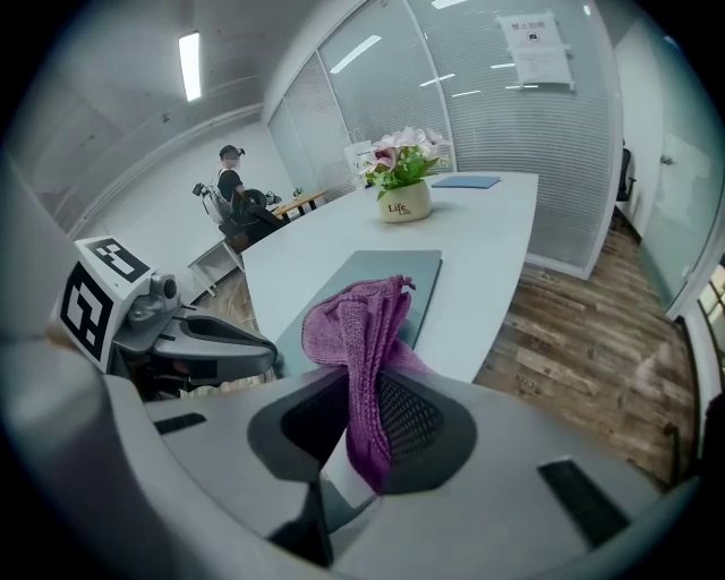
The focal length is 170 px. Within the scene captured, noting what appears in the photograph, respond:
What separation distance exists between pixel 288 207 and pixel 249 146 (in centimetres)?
249.3

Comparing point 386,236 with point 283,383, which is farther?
point 386,236

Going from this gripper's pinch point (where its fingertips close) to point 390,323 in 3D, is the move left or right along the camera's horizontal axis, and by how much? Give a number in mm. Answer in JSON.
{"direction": "right", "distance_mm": 24}

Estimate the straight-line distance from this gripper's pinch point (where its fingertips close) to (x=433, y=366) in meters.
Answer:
0.066

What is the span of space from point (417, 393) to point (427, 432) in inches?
0.66

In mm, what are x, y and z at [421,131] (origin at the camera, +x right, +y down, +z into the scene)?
(108, -293, 252)

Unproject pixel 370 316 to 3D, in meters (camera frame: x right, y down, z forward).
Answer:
(0.004, 0.020, 0.110)

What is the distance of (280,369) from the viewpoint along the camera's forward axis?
161 millimetres

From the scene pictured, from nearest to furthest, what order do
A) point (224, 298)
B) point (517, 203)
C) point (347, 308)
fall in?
point (347, 308)
point (517, 203)
point (224, 298)

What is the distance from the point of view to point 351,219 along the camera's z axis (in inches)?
20.40

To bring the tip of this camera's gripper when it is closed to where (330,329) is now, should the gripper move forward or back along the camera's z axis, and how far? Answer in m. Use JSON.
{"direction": "forward", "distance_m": 0.024}

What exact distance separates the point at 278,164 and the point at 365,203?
3.851m

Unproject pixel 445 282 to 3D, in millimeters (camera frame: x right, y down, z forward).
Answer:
(96, -3, 193)

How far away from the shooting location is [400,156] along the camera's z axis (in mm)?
278

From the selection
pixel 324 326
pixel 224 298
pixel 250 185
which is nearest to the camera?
pixel 324 326

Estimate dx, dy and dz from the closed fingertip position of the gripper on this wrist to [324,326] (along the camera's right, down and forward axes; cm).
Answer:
(-2.6, -1.9, 2.8)

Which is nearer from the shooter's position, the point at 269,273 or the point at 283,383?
the point at 283,383

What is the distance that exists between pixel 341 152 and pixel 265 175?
7.327ft

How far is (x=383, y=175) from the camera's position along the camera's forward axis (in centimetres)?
27.9

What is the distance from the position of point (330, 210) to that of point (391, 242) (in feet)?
1.863

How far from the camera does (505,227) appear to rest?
0.242 m

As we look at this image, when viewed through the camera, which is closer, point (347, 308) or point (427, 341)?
point (347, 308)

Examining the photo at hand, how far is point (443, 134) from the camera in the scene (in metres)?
0.961

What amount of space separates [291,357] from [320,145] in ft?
9.531

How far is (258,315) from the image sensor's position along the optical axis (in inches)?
10.43

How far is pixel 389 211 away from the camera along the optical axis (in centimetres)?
37.2

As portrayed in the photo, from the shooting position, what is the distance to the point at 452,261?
21.9cm
